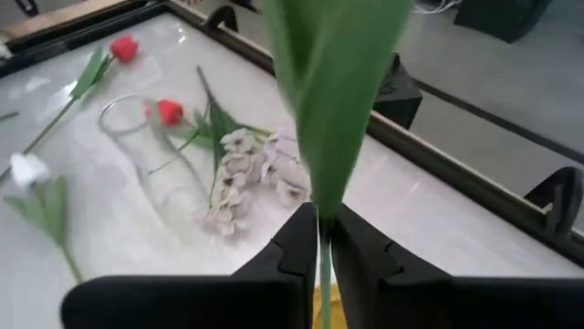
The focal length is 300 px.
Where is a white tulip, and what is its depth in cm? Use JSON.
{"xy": [29, 169], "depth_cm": 36.7}
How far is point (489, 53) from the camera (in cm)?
209.8
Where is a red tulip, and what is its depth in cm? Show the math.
Location: (124, 46)
Endpoints: (116, 39), (133, 57)
Apparent size = √((133 - 116)² + (57 - 39)²) = 25 px
Actual size ≈ 4.1 cm
Depth = focal length · actual size / apparent size = 300 · 4.1 / 25 = 49.2 cm
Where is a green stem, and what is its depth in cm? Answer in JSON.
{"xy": [69, 259], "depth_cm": 30.4}
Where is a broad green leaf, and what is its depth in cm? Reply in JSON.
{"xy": [86, 80], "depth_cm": 48.1}
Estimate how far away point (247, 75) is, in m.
0.496
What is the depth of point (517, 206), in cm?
32.7
